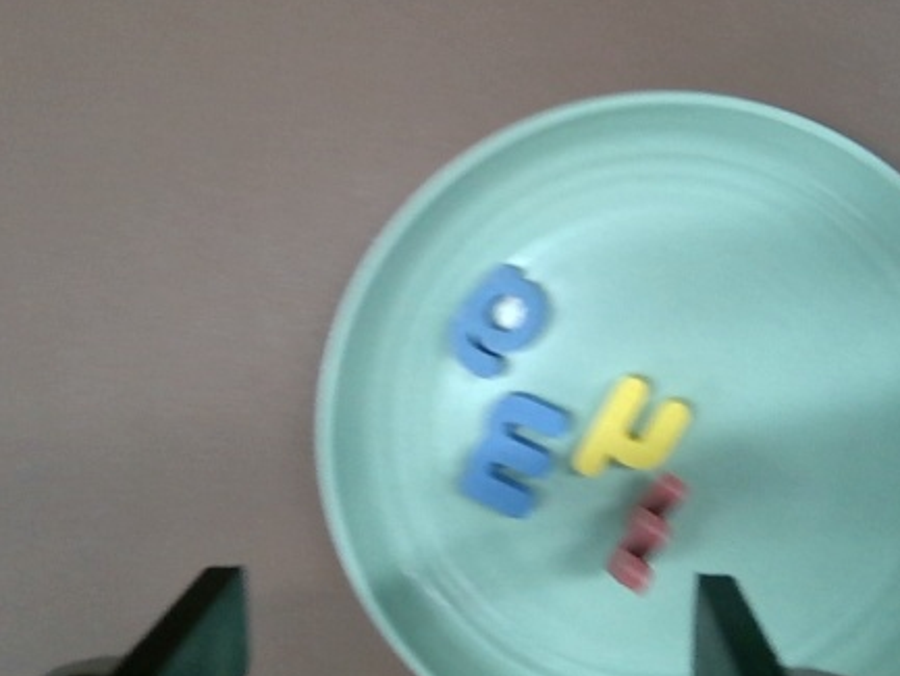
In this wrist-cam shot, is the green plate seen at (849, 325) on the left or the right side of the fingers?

right

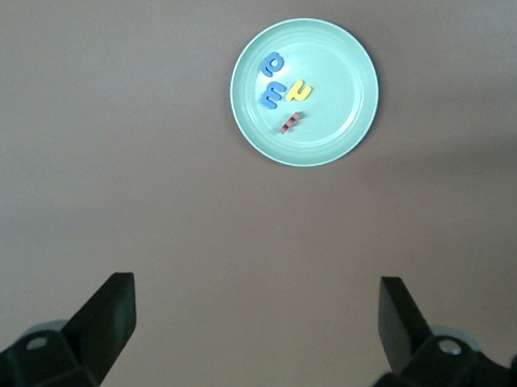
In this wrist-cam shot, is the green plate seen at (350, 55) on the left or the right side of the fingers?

right

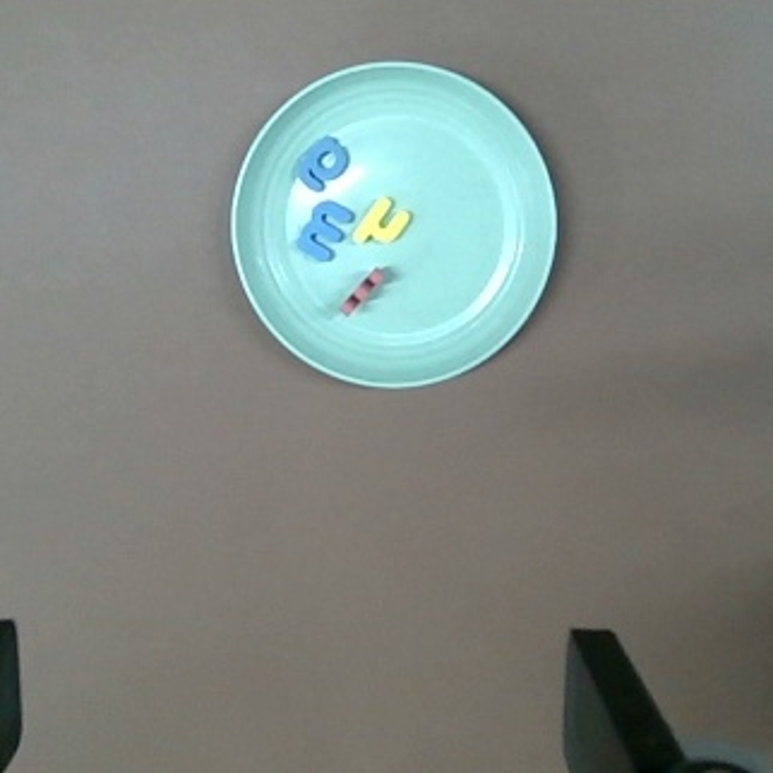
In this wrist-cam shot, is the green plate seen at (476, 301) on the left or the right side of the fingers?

right

